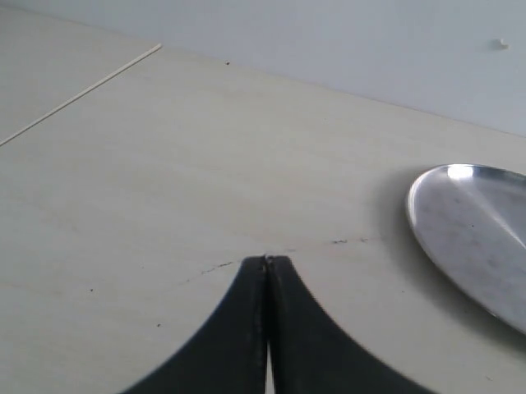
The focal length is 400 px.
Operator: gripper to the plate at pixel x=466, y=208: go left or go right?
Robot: right
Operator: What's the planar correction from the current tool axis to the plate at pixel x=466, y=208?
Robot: 22.4 cm to the right, 11.7 cm down
